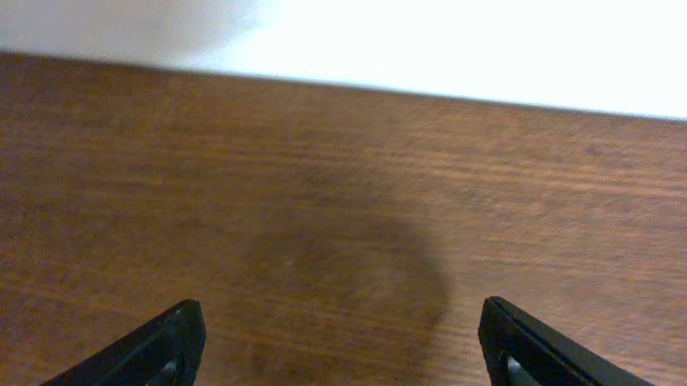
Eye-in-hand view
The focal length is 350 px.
**Question:** distance camera pixel (477,35)
Tell me briefly.
**Answer:** Somewhere near 4.1 inches.

**Question:** please estimate depth for pixel (44,184)
Tell me briefly.
**Answer:** 5.0 inches from the camera.

**Question:** How far apart are pixel (251,288) and pixel (432,29) in real space, point to point? Tell me briefly.
**Answer:** 3.9 inches

